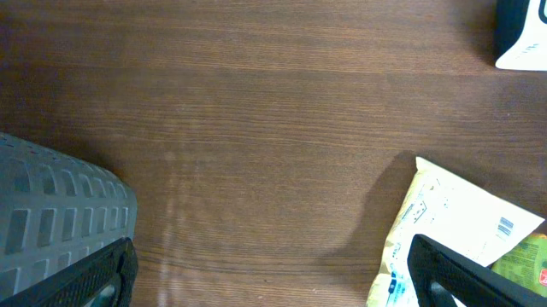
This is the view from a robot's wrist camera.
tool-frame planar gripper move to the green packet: Right by 26 centimetres; down by 16 centimetres
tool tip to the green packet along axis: 14 centimetres
